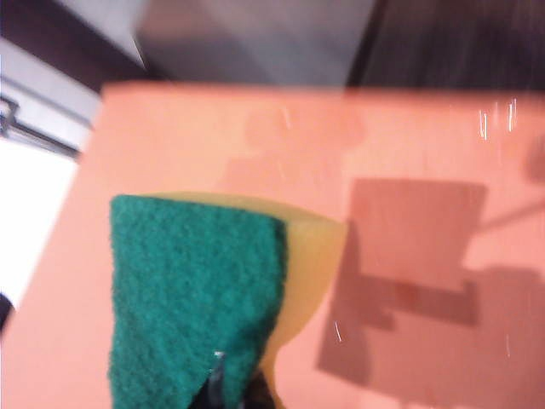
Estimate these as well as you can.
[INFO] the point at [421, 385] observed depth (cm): 19.7
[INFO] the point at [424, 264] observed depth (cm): 21.4
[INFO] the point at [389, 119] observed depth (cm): 25.1
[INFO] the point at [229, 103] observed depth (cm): 33.7
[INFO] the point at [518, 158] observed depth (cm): 20.5
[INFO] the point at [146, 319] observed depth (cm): 10.3
